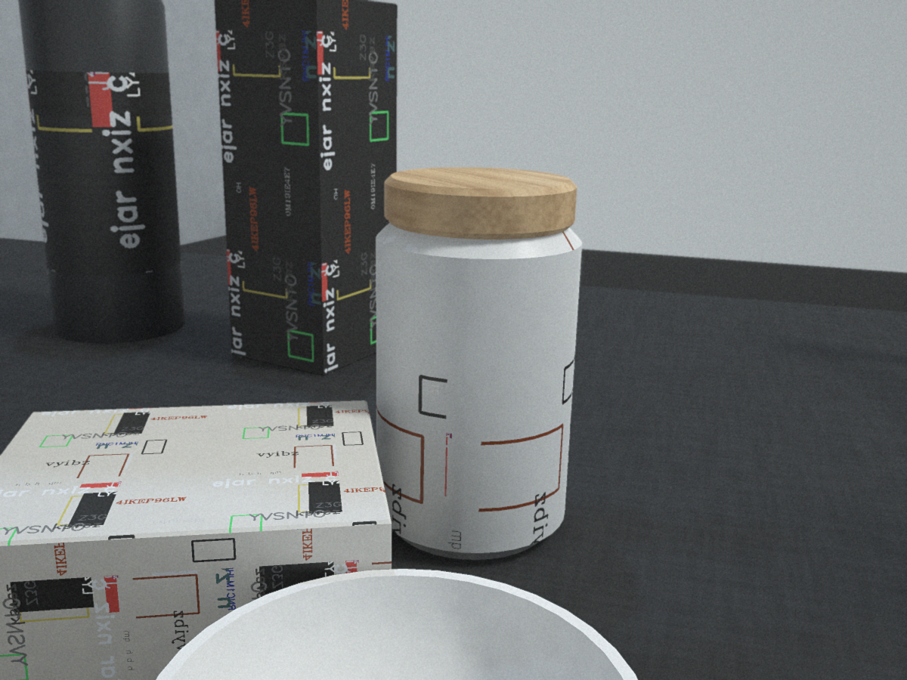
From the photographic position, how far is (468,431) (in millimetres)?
285

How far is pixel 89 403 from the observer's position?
0.434 m

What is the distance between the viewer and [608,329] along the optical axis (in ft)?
1.892

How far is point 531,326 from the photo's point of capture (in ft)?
0.917

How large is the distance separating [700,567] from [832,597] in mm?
41

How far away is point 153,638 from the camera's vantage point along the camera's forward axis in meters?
0.222

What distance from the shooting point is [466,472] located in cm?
28.9

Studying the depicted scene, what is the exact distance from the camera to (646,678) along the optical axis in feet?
0.813

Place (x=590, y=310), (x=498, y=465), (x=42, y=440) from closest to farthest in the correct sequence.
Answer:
(x=42, y=440) < (x=498, y=465) < (x=590, y=310)

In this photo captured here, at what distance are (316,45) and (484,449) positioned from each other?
237 millimetres

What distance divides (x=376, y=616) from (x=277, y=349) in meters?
0.284

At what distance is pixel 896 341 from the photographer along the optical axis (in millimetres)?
567

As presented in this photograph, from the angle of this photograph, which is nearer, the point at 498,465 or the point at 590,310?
the point at 498,465

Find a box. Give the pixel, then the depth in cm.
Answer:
(305, 174), 45.2 cm

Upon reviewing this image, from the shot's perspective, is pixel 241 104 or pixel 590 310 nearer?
pixel 241 104

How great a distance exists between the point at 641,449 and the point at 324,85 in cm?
22.7

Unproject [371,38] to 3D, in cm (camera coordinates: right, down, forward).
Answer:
(-4.2, -15.4, 46.6)

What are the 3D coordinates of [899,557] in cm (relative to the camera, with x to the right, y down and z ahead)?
(15.3, 7.5, 31.3)
